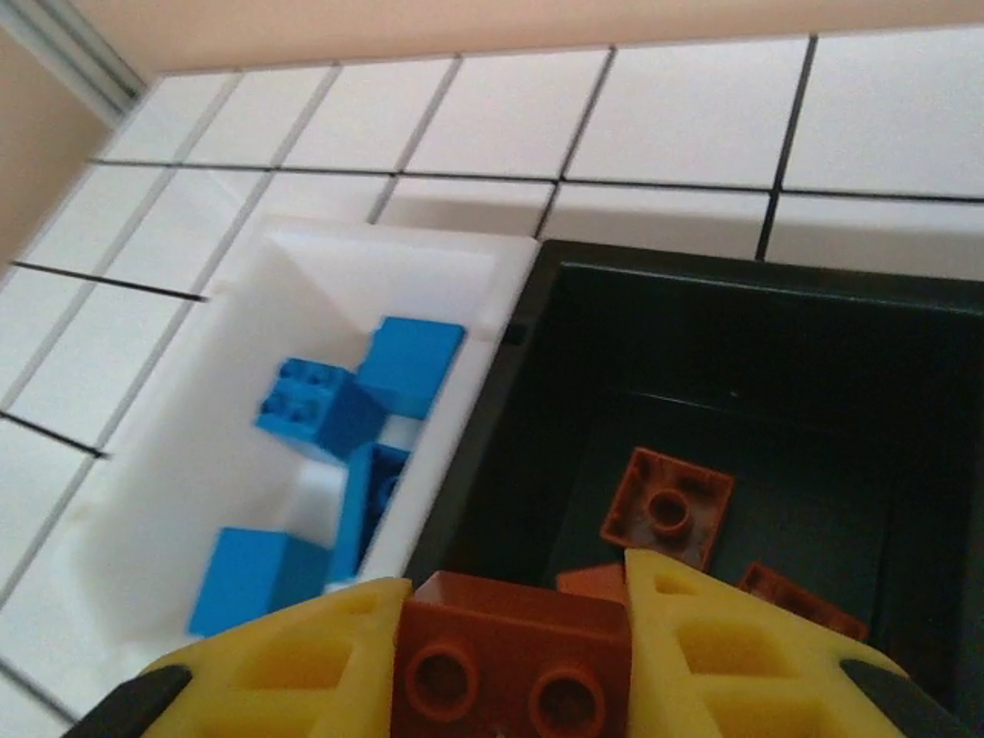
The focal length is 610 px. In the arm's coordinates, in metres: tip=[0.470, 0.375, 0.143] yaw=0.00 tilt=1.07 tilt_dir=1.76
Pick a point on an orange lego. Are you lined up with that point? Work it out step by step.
Orange lego: at (497, 657)
Going straight down, the gripper lands at: (505, 599)
Offset right in the image ≈ 0.005 m
Offset up in the image ≈ -0.010 m
Image right, in the arm's axes = (cos(yaw), sin(yaw)) = (cos(0.00), sin(0.00)) = (1.000, 0.000)
Image up, in the arm's axes = (-sin(yaw), cos(yaw)) = (0.000, 1.000)
Move = offset right · image right + offset up · image up = 0.005 · (1.000, 0.000) + (-0.010) · (0.000, 1.000) = (0.005, -0.010) m
Goal = tip + move = (0.470, 0.375) + (0.005, -0.010) = (0.475, 0.365) m
Distance to move = √(0.005² + (-0.010)²) = 0.011 m
Lined up (within 0.02 m)? 0.011 < 0.02, so yes
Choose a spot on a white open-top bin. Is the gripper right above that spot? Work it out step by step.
White open-top bin: at (192, 469)
Going straight down, the gripper lands at: (505, 599)
Offset right in the image ≈ -0.139 m
Offset up in the image ≈ 0.070 m
Image right, in the arm's axes = (cos(yaw), sin(yaw)) = (cos(0.00), sin(0.00)) = (1.000, 0.000)
Image up, in the arm's axes = (-sin(yaw), cos(yaw)) = (0.000, 1.000)
Move = offset right · image right + offset up · image up = -0.139 · (1.000, 0.000) + 0.070 · (0.000, 1.000) = (-0.139, 0.070) m
Goal = tip + move = (0.470, 0.375) + (-0.139, 0.070) = (0.331, 0.445) m
Distance to move = √((-0.139)² + 0.070²) = 0.156 m
Lined up (within 0.02 m)? 0.156 ≥ 0.02, so no
